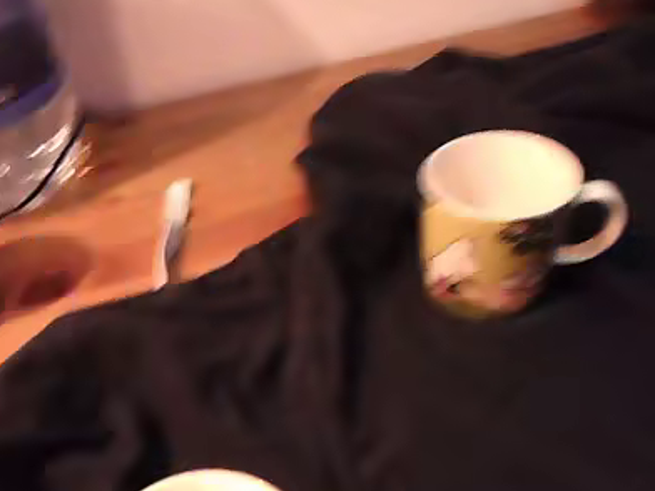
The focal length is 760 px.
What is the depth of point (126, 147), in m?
0.62
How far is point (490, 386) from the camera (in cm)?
40.5
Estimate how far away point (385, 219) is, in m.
0.49
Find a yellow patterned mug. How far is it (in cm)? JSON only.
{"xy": [502, 226], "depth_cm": 38.9}
